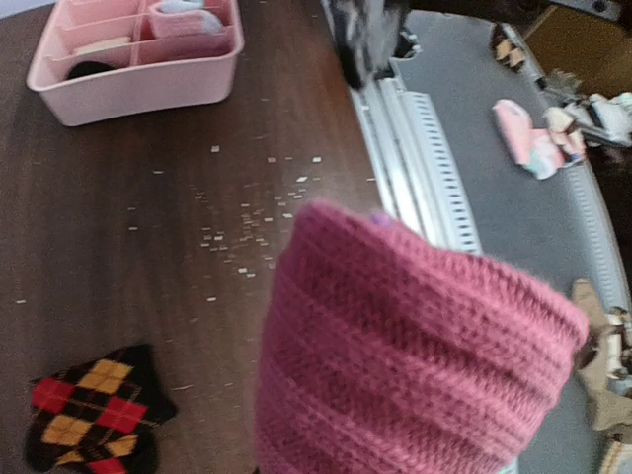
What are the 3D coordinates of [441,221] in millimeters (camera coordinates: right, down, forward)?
(148, -32, 402)

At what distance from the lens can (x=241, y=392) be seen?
0.935 ft

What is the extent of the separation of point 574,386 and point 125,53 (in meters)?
0.77

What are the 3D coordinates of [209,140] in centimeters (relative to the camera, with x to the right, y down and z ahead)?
(-13.0, -12.0, 34.9)

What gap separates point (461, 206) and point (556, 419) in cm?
35.4

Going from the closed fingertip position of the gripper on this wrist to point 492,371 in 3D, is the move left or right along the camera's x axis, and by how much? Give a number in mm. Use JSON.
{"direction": "right", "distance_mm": 29}

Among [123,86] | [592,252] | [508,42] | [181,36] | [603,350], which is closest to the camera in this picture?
[123,86]

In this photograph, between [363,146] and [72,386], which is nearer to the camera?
[72,386]

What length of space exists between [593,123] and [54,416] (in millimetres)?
1171

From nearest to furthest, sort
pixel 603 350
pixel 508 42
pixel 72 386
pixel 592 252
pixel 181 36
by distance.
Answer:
pixel 72 386 → pixel 181 36 → pixel 603 350 → pixel 592 252 → pixel 508 42

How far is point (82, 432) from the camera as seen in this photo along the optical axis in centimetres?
21.8

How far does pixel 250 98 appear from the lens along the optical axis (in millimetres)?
380

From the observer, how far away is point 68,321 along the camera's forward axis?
0.831 feet

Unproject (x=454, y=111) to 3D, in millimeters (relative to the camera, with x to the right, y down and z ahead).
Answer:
(207, -216, 474)

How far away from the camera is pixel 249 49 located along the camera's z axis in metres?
0.41

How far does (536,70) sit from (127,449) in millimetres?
1020

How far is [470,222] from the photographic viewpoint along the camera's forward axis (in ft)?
1.36

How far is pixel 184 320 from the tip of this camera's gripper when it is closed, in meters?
0.24

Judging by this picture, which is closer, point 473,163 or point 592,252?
point 473,163

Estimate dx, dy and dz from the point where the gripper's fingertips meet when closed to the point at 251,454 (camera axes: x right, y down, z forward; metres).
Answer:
(-0.071, 0.144, 0.176)

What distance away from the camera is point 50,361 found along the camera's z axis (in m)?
0.23

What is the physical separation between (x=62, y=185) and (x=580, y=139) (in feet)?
2.92

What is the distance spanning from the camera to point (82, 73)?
268mm

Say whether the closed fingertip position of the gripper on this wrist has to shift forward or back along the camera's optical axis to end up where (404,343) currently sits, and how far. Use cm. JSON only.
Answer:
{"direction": "back", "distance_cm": 3.6}

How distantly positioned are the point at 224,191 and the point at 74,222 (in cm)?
16.9

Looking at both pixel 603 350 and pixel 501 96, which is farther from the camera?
pixel 501 96

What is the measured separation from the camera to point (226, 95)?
1.206ft
